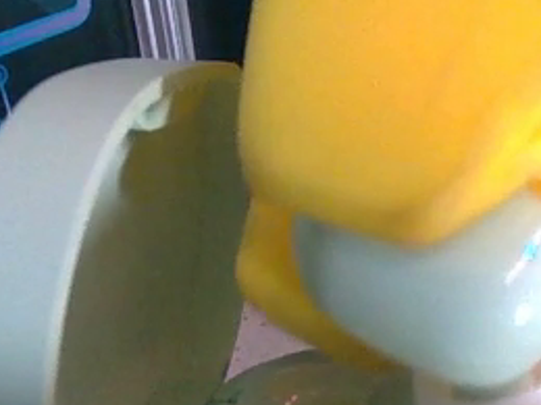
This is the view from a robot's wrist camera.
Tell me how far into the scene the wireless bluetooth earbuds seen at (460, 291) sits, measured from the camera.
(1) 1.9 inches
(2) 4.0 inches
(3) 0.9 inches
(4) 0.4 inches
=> (1) 1.9 inches
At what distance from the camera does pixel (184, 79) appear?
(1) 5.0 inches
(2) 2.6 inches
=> (2) 2.6 inches
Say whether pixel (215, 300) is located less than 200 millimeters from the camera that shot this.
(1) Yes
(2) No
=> (1) Yes
